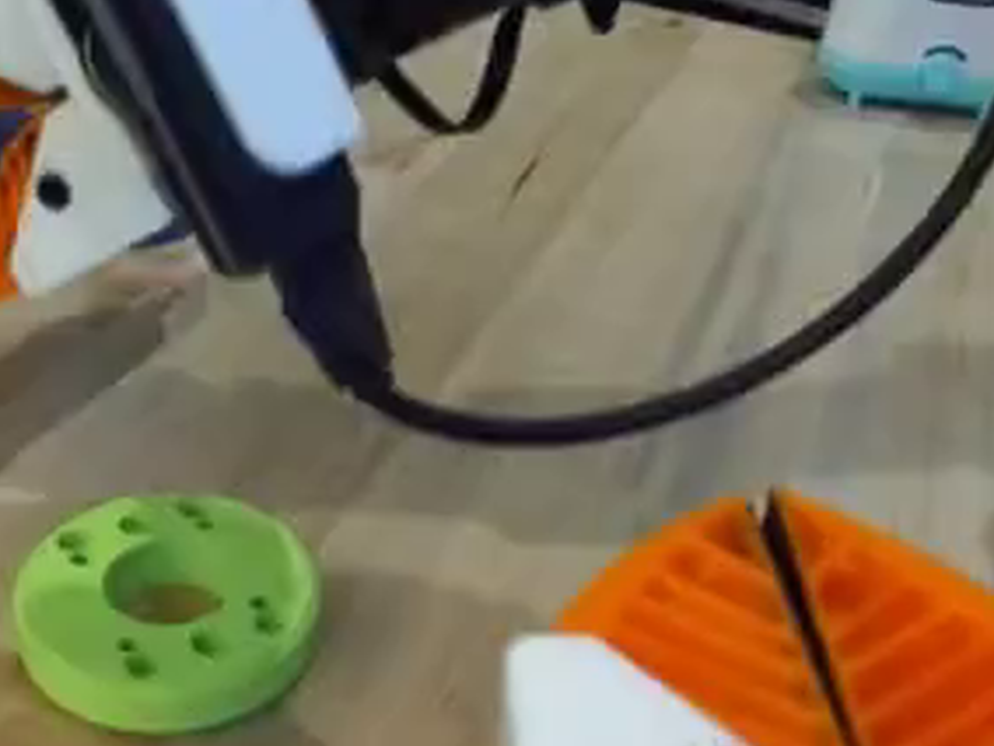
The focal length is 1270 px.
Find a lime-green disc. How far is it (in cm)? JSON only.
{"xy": [166, 590], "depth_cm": 39.4}
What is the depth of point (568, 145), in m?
0.714
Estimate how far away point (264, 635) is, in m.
0.361
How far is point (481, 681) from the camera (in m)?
0.382
